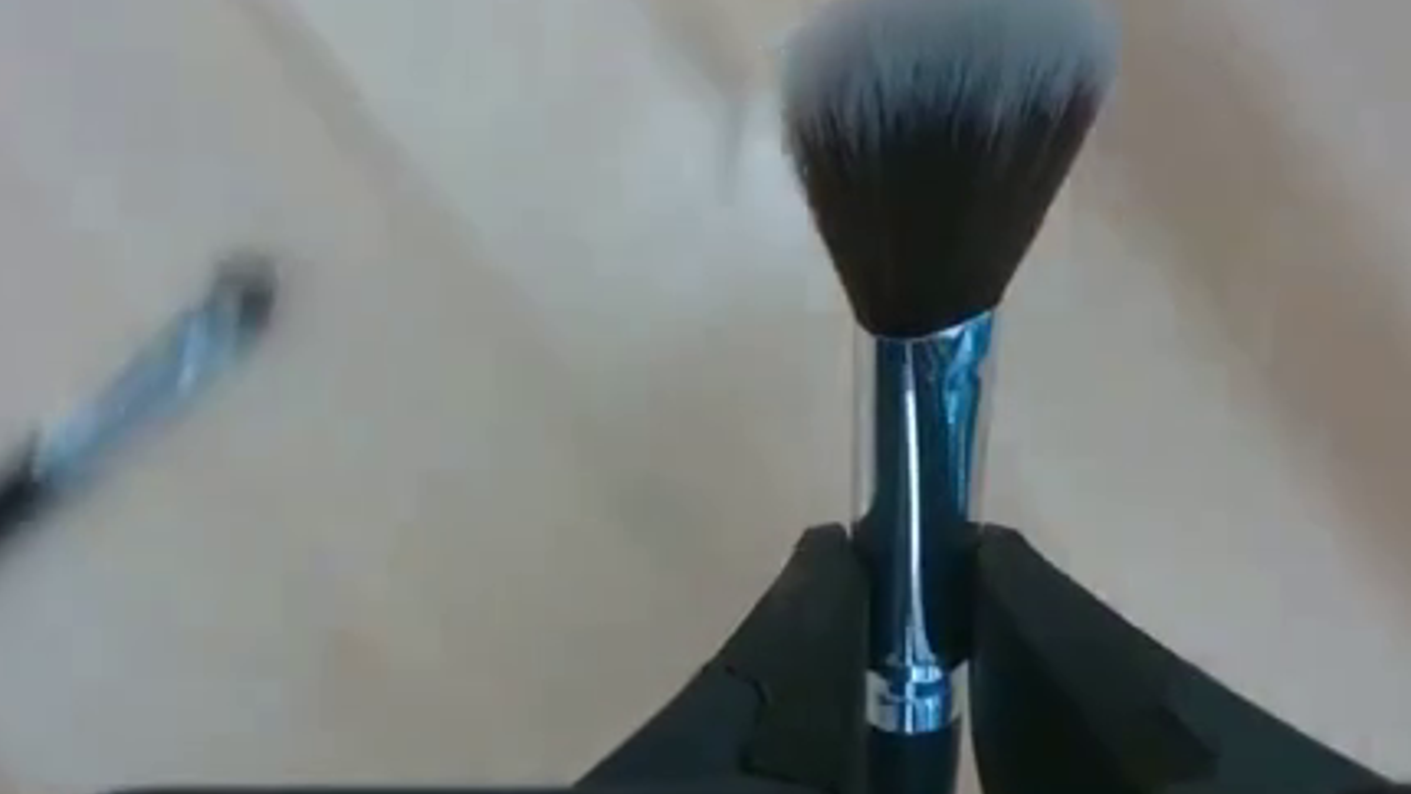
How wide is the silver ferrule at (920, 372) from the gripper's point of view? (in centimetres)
1.1cm
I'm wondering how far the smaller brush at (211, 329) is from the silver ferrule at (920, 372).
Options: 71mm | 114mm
114mm
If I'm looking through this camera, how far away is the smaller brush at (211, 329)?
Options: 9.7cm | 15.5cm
15.5cm
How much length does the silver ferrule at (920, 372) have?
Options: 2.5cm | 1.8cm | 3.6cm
3.6cm
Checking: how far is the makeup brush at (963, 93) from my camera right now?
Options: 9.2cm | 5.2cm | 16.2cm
9.2cm
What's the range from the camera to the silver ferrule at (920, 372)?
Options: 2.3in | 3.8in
3.8in
